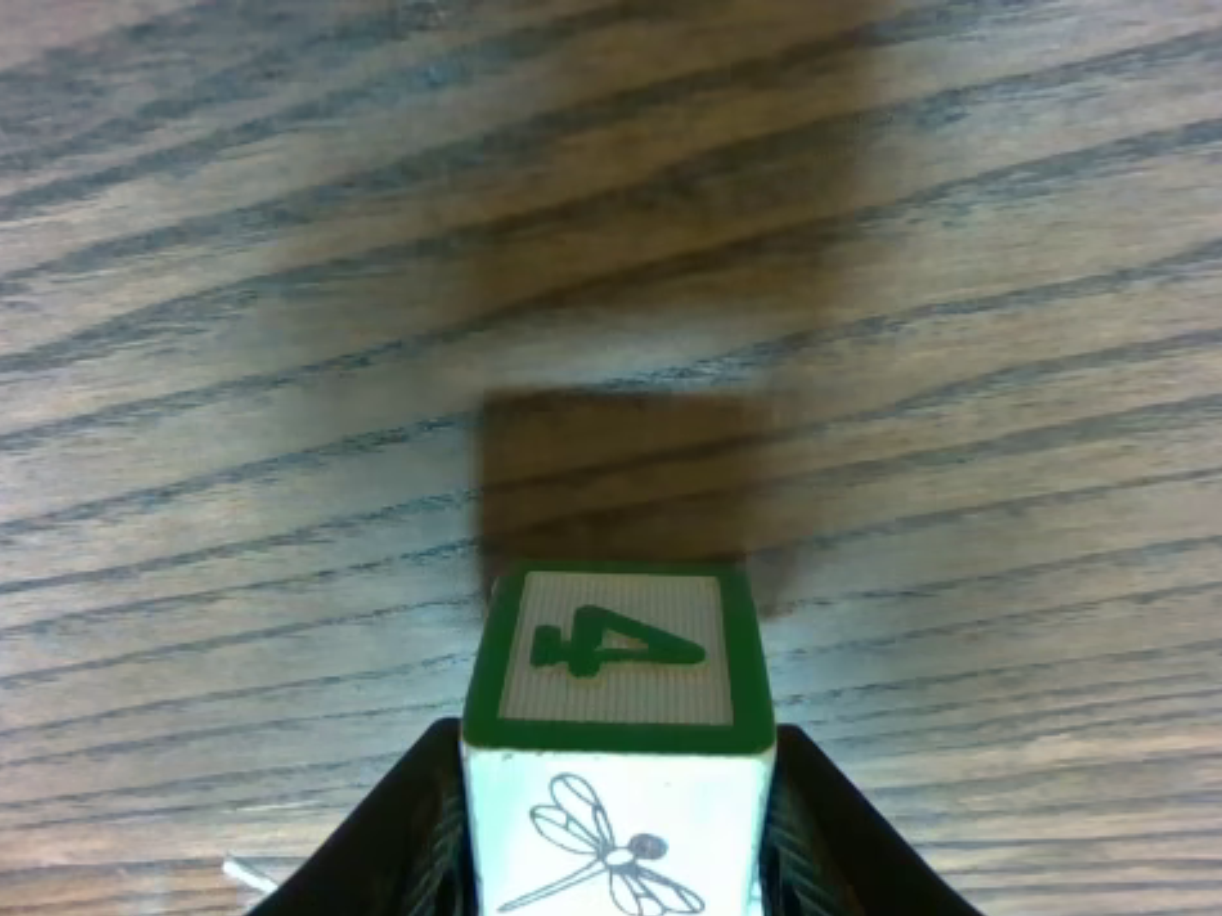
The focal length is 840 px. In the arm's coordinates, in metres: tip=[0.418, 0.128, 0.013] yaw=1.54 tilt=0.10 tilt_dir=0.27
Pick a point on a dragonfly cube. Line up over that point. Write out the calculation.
Dragonfly cube: pixel (616, 747)
Spot straight below the gripper: (639, 766)
Offset right in the picture ≈ -0.002 m
Offset up in the picture ≈ 0.016 m
Picture right, in the arm's axes = (cos(yaw), sin(yaw)) = (cos(1.54), sin(1.54)) = (0.031, 1.000)
Picture up, in the arm's axes = (-sin(yaw), cos(yaw)) = (-1.000, 0.031)
Move = offset right × picture right + offset up × picture up = -0.002 × (0.031, 1.000) + 0.016 × (-1.000, 0.031) = (-0.016, -0.002) m
Target = tip + move = (0.418, 0.128) + (-0.016, -0.002) = (0.402, 0.126) m
Distance to move = √((-0.016)² + (-0.002)²) = 0.016 m
Lined up before the move (within 0.02 m)? 0.016 < 0.02, so yes
